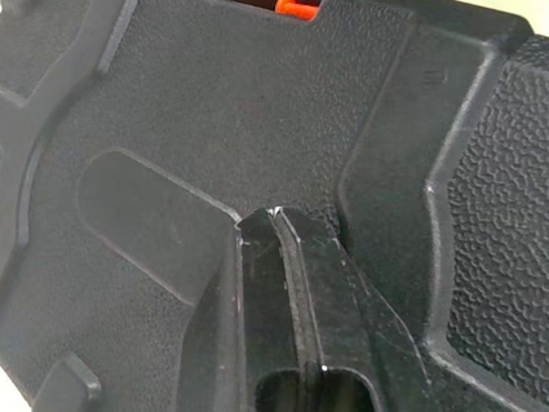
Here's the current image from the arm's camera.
Depth of the spot at pixel [103, 244] from the viewer in m? A rough figure will do. -> Close to 0.13 m.
What's the 3D distance the spot at pixel [144, 345] to the spot at pixel [133, 32] in m? A rough figure will do. -> Around 0.08 m, point to point.
What is the true 3D distance from the spot at pixel [103, 244] to the spot at pixel [18, 105] in m? A rough figure will do. -> About 0.07 m apart.
Answer this for the image: the spot at pixel [18, 105] closer to the camera than the spot at pixel [144, 345]? -> No
Could you figure out which of the spot at pixel [337, 8] and the spot at pixel [133, 32] is farther away? -> The spot at pixel [133, 32] is further away.
